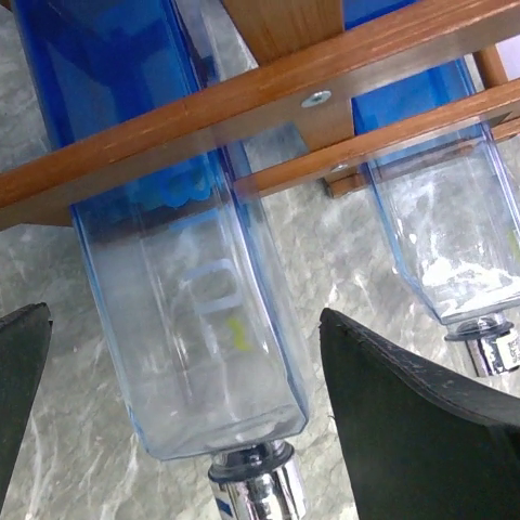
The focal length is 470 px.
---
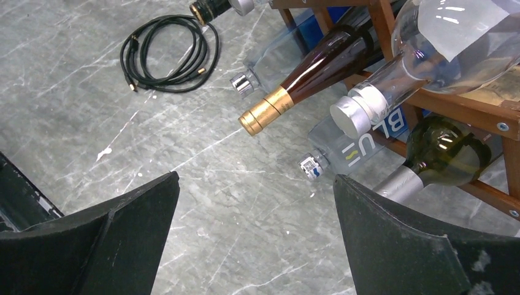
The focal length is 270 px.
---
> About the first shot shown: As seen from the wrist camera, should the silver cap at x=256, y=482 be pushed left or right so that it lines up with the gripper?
Left
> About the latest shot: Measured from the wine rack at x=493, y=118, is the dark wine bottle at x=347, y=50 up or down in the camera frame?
Up
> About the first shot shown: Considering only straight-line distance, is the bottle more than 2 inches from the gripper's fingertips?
Nope
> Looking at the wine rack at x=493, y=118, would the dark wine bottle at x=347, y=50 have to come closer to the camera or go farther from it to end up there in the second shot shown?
Closer
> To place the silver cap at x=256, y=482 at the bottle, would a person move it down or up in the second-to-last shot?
Up
